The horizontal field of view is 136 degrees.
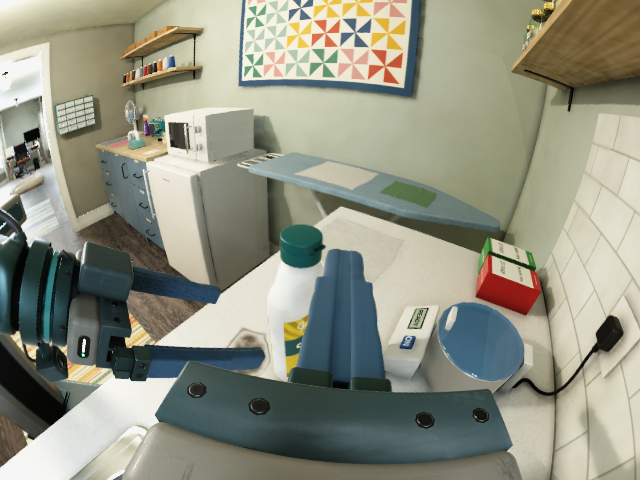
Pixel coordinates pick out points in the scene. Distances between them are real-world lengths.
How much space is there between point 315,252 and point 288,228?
0.039 m

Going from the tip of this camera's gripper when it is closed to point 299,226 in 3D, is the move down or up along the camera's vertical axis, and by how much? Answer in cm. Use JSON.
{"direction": "up", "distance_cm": 2.7}

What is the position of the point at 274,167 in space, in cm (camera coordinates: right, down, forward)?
(-21.1, -33.6, 120.9)

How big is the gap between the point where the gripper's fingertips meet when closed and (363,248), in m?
0.463

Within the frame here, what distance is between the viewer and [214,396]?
0.050 metres

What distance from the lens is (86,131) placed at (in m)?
1.933

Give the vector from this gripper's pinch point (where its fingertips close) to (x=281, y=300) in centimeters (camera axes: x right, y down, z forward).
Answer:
(-5.1, 4.3, 8.3)

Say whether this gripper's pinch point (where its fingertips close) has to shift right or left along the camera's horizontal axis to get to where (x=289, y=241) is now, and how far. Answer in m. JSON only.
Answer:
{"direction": "left", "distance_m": 0.041}

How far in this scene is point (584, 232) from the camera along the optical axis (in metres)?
0.363

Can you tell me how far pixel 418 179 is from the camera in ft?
4.046

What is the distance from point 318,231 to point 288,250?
3.5cm

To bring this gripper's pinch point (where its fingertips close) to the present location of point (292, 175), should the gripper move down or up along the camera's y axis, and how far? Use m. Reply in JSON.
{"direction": "up", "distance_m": 0.288}

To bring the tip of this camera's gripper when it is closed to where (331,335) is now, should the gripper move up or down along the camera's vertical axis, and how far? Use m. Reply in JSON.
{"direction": "down", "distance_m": 0.019}

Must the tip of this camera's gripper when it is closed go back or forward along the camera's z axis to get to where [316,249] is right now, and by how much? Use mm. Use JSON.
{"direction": "forward", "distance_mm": 68}

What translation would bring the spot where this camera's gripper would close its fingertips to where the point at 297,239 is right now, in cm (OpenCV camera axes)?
(-3.4, -1.4, 7.0)

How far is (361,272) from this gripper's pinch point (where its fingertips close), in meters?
0.030

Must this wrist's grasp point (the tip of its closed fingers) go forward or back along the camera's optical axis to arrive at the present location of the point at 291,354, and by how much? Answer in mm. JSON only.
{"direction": "forward", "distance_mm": 122}

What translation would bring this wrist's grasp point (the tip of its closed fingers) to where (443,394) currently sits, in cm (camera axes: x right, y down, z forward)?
(1.6, 2.5, -11.2)

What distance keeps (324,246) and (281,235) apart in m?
0.040

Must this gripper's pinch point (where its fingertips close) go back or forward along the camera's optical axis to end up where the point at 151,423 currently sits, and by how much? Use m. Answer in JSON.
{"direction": "forward", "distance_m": 0.076}
